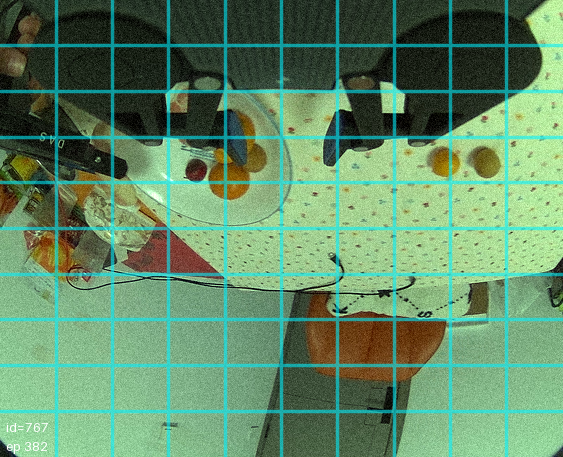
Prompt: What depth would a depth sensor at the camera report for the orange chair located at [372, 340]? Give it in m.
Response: 0.793

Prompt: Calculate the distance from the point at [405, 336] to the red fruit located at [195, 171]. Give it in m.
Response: 0.826

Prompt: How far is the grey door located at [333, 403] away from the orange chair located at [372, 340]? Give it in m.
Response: 0.882

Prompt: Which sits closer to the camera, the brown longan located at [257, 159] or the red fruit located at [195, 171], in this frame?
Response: brown longan

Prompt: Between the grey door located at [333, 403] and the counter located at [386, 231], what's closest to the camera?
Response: counter

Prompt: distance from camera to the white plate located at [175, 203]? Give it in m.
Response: 0.311

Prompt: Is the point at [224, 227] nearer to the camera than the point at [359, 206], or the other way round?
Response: point at [359, 206]

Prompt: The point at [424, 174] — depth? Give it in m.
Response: 0.231

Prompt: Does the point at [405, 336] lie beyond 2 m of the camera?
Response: No

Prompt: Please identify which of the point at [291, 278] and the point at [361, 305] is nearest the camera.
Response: point at [291, 278]

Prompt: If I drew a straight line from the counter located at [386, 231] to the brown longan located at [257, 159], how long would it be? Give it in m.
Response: 0.192

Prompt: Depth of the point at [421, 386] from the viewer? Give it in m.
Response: 1.145

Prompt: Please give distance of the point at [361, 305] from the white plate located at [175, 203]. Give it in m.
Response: 0.635

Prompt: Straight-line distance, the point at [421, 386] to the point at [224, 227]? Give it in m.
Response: 1.508

